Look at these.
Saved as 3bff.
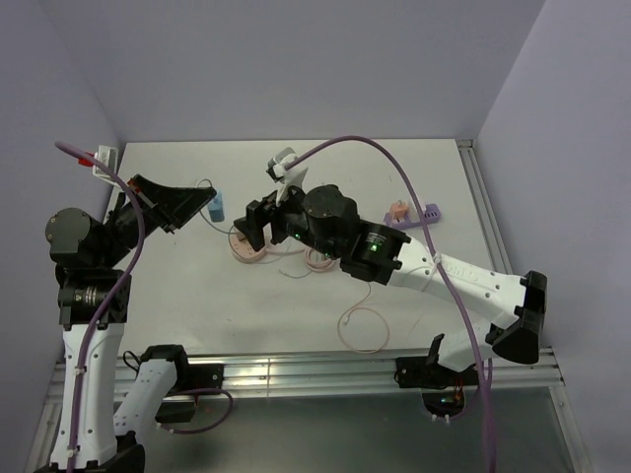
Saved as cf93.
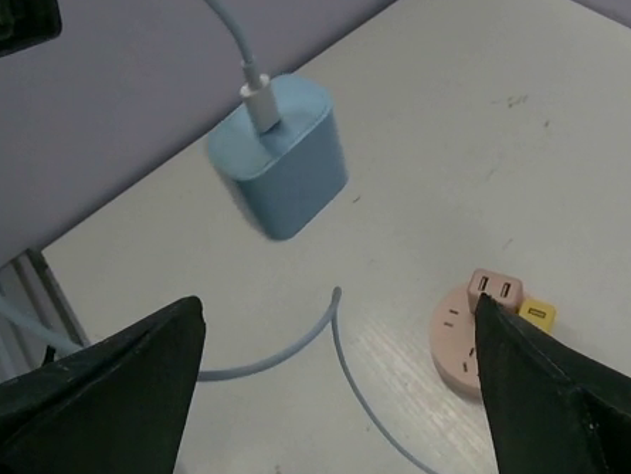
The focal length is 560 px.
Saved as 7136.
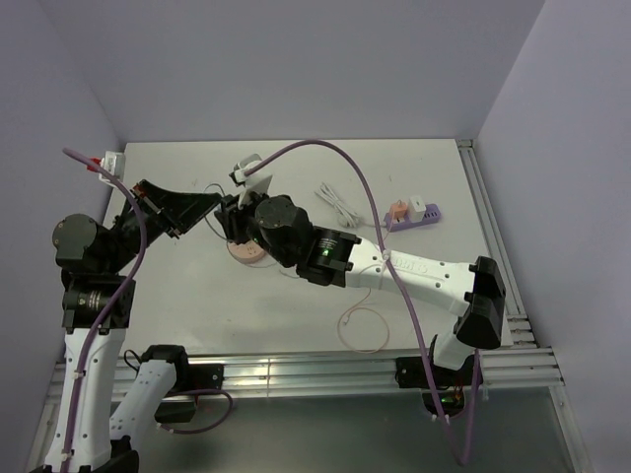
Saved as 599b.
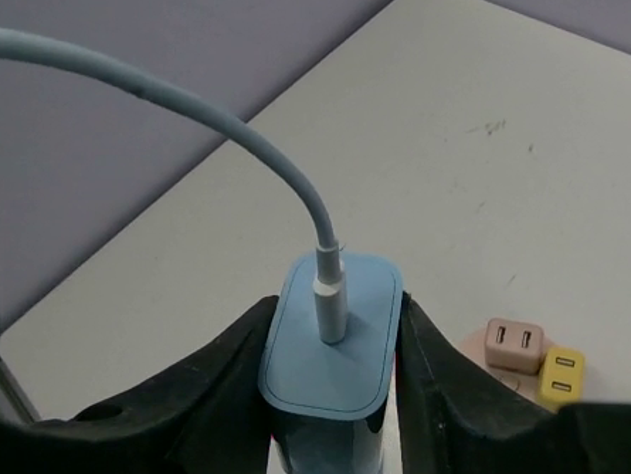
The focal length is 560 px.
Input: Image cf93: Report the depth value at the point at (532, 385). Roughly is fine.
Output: 0.09 m.
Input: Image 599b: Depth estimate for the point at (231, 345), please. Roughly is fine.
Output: 0.11 m.
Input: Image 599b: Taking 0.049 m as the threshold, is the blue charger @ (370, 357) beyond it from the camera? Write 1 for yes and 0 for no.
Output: 1
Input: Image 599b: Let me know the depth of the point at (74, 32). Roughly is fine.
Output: 0.51 m.
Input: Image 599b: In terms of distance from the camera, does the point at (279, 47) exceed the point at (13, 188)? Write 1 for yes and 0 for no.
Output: 1
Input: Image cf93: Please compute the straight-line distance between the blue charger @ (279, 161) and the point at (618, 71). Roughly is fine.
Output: 0.59 m.
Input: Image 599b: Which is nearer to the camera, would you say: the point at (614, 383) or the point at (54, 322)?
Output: The point at (614, 383).
